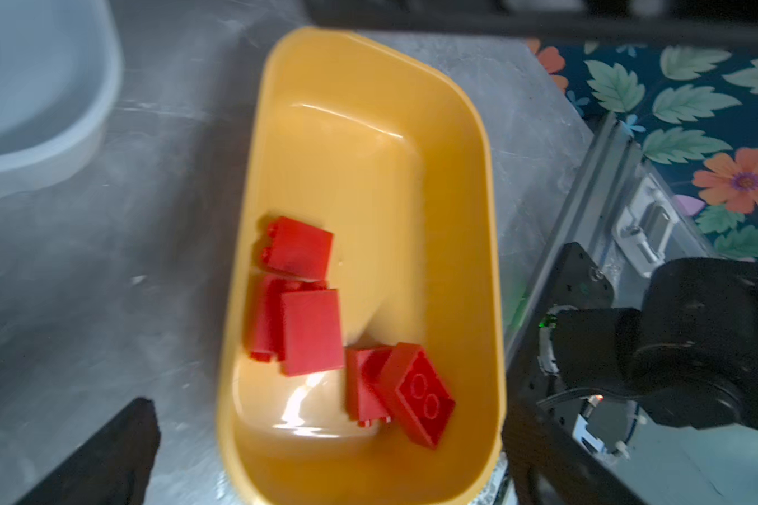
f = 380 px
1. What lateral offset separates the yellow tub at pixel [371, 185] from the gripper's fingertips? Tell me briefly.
29 millimetres right, roughly.
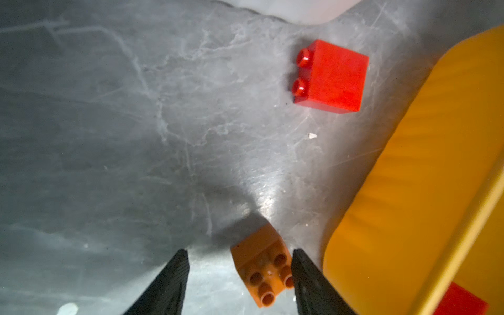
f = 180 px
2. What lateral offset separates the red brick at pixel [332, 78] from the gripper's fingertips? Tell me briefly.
55 millimetres right, roughly.
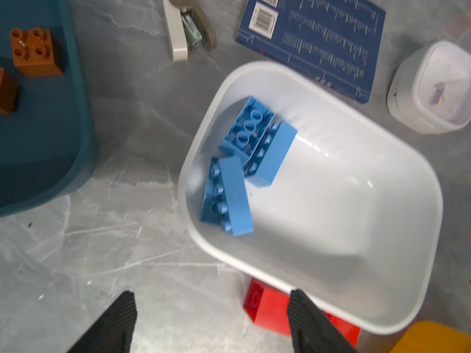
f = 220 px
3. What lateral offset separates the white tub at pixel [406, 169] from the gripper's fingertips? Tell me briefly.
205 millimetres right, roughly.
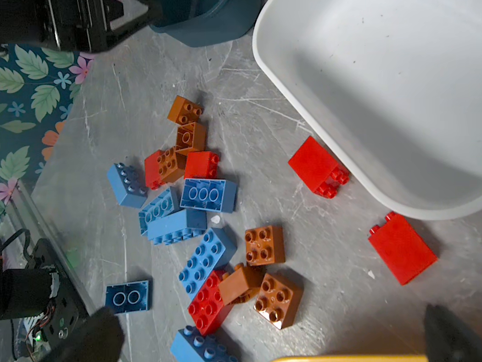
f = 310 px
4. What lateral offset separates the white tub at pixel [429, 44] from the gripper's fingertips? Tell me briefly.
142 millimetres right, roughly.
